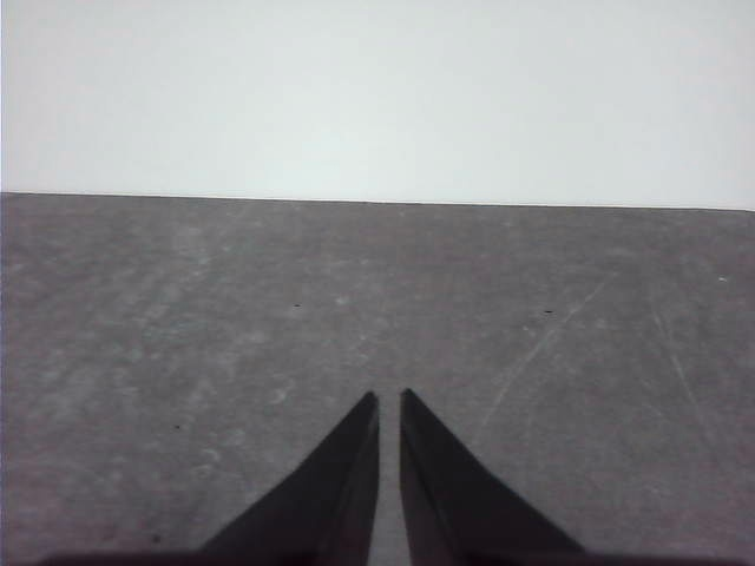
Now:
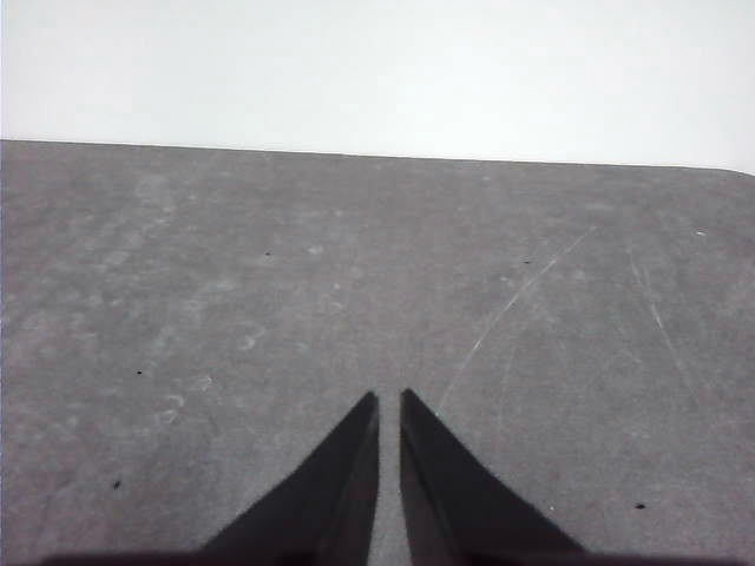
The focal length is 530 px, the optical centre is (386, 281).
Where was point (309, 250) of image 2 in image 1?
[336, 301]
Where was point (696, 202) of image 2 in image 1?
[718, 245]
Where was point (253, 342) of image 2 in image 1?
[283, 395]
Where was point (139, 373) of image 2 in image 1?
[177, 427]
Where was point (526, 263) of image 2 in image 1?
[547, 312]
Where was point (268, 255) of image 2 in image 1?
[297, 306]
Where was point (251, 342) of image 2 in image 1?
[282, 395]
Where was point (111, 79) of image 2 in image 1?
[151, 137]
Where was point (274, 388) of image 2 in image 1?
[303, 442]
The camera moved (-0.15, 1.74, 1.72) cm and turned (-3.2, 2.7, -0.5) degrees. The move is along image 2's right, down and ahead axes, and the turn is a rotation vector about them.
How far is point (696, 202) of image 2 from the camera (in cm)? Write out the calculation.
Match in image 1: (718, 245)
Lens distortion: small
Without the rotation = (718, 245) rotated by (3.2, -2.7, 0.5) degrees = (686, 219)
Disparity in y = 219 - 202 = 17 px
Pixels from centre = 219 - 281 = -62 px
Depth = (focal length · move down - pixels from centre · move ahead) / disparity = (530 · 1.74 - (-62) · 1.72) / 17 = (922.2 - (-106.64)) / 17 = 1028.84 / 17 = 60.5 cm
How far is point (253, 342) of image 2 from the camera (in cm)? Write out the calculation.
Match in image 1: (283, 395)
Lens distortion: small
Without the rotation = (283, 395) rotated by (3.2, -2.7, 0.5) degrees = (257, 364)
Disparity in y = 364 - 342 = 22 px
Pixels from centre = 364 - 281 = 83 px
Depth = (focal length · move down - pixels from centre · move ahead) / disparity = (530 · 1.74 - 83 · 1.72) / 22 = (922.2 - 142.76) / 22 = 779.44 / 22 = 35.4 cm
